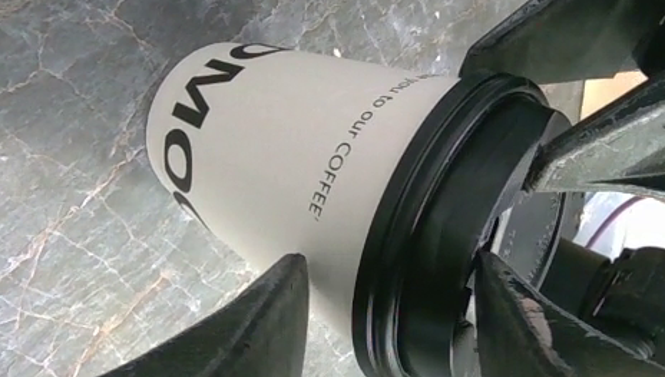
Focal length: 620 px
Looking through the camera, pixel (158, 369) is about 8.4 centimetres away.
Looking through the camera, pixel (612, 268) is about 48.6 centimetres away.
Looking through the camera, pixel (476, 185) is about 13.9 centimetres away.
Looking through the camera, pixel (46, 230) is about 19.9 centimetres away.
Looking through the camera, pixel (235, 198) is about 17.6 centimetres away.
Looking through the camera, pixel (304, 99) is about 17.2 centimetres away.
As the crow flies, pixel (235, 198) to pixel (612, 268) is 40.6 centimetres.
